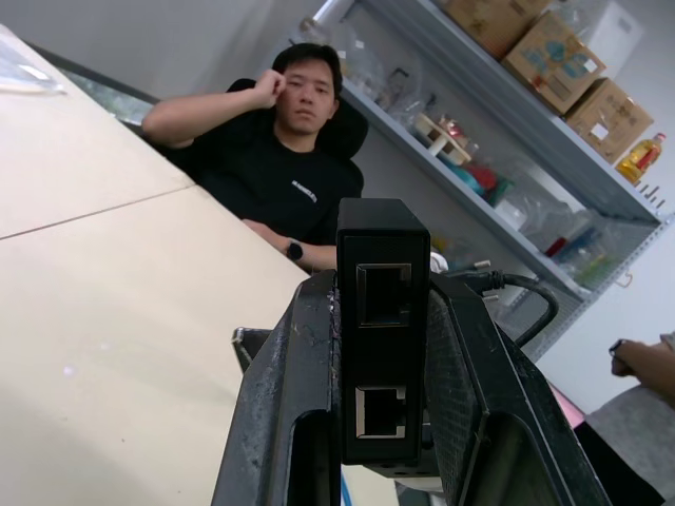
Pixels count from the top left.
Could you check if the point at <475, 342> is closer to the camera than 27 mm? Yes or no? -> no
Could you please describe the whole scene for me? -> A gripper holds a small device with two square ports beside a pale tabletop. A man sits at the table with one hand raised to his head, and part of another person is visible at the right. Behind them are shelves holding cardboard boxes, plastic bags and assorted items.
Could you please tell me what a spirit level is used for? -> A spirit level is used to check whether a surface is level or upright.
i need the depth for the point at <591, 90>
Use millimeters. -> 1474 mm
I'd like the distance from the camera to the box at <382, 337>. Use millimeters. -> 89 mm
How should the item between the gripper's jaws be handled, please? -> Grip its sides gently, avoiding the ports.
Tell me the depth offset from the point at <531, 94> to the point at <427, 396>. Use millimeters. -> -1336 mm
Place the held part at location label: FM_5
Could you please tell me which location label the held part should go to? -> FM_5
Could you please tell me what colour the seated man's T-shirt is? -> His T-shirt is black.
